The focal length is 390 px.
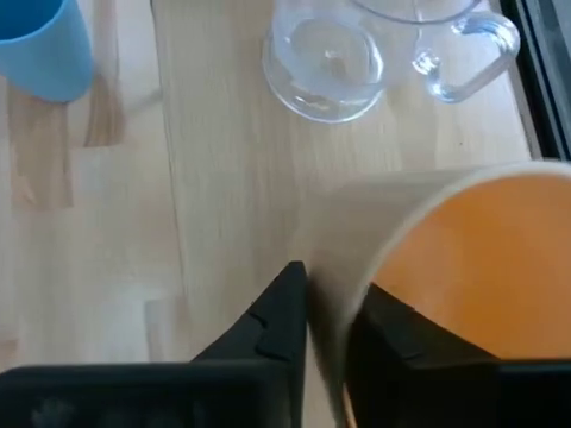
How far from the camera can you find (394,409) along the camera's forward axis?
65mm

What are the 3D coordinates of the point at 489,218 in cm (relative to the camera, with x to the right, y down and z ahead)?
(6.3, 0.1, 11.9)

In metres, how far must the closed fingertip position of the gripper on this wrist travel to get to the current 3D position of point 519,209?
0.060

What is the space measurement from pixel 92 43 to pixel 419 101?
11.10 inches

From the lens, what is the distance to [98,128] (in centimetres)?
32.0

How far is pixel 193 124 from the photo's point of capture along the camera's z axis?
18.4cm

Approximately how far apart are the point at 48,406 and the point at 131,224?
294 millimetres

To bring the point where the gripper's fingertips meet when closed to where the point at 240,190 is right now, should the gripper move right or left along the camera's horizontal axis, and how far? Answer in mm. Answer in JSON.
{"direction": "left", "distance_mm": 33}

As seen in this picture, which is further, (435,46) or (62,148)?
(62,148)

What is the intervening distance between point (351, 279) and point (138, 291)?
0.253m

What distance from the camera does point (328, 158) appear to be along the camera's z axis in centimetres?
19.3

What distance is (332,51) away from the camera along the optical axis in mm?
204

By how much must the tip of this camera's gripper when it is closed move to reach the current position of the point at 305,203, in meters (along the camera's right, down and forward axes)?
(-0.002, -0.023, 0.077)

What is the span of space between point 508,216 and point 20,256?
0.321m

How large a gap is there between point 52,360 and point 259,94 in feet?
0.806

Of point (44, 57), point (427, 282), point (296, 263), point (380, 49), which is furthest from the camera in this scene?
point (44, 57)

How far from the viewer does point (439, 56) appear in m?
0.217

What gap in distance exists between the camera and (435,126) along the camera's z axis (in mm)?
208

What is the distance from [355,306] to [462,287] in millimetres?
70

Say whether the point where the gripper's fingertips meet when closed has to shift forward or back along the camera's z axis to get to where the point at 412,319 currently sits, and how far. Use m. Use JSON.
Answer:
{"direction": "back", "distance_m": 0.036}

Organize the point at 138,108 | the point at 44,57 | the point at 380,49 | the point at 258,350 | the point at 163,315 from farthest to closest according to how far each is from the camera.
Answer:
the point at 138,108 > the point at 163,315 > the point at 44,57 > the point at 380,49 > the point at 258,350

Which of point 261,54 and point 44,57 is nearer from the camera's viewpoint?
point 261,54

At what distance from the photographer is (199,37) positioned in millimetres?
193

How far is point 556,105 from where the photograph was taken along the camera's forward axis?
40.0cm

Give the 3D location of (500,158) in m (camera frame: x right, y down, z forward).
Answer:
(0.119, -0.031, 0.212)

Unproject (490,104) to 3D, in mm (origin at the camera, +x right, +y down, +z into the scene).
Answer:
(117, -63, 219)

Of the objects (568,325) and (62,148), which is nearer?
(568,325)
